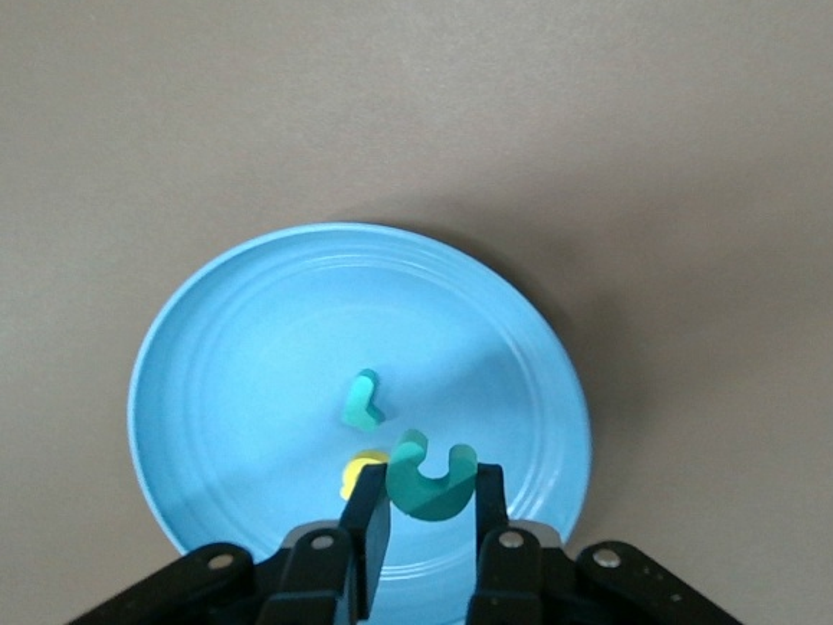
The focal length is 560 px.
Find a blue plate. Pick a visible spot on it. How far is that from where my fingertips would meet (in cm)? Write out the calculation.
Where the fingertips would meet: pixel (429, 496), depth ≈ 16.4 cm
Blue plate: pixel (251, 357), depth ≈ 24.8 cm
Forward = object depth - fingertip depth = 24.8 - 16.4 = 8.4 cm
Right of the fingertips ≈ -8.5 cm
Down from the fingertips ≈ -3.0 cm
Total distance = sqrt(forward^2 + right^2 + down^2) = sqrt(8.4^2 + (-8.5)^2 + (-3.0)^2) = 12.3 cm
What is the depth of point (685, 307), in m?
0.24
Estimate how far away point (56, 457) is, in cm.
27.3
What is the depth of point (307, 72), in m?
0.22
